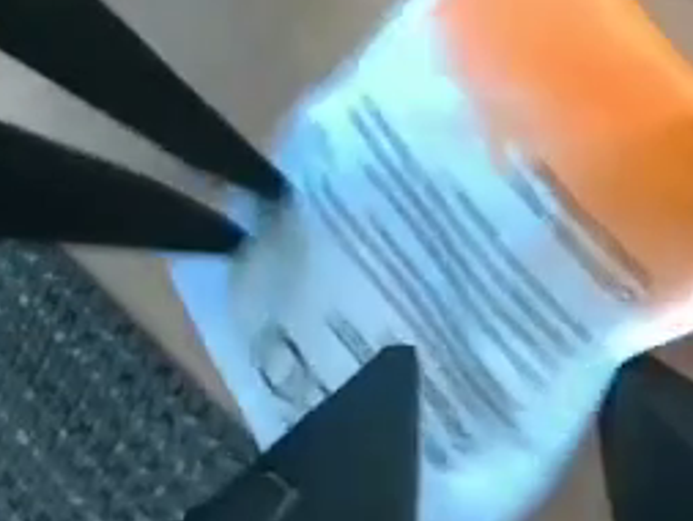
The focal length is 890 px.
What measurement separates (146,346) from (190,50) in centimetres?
4.9

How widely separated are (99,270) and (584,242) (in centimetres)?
8.7

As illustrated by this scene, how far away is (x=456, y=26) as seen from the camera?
118 millimetres

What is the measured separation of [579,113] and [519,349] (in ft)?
0.10

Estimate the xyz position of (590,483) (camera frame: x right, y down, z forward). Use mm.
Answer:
(33, 30, 117)

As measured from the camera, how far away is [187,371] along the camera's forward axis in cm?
14.9

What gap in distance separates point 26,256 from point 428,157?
0.08 metres

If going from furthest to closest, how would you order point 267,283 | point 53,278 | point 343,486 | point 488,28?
1. point 53,278
2. point 267,283
3. point 488,28
4. point 343,486

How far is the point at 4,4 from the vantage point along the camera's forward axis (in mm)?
102

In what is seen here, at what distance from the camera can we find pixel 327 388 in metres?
0.13

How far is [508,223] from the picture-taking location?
11.2 cm

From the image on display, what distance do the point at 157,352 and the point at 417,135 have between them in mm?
60

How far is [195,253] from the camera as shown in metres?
0.13

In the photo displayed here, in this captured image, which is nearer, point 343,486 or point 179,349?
point 343,486

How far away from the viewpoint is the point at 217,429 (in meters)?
0.15

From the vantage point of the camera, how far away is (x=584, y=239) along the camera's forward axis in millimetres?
107

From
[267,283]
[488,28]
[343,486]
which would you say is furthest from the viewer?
[267,283]

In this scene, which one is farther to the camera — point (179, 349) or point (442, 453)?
point (179, 349)

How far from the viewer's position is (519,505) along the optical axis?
0.397ft

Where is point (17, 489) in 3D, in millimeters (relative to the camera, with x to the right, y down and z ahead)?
(-59, 42, 170)

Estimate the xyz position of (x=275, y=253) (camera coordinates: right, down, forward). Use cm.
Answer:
(-1.0, -0.1, 13.4)

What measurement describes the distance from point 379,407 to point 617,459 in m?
0.03

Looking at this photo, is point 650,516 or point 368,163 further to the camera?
point 368,163
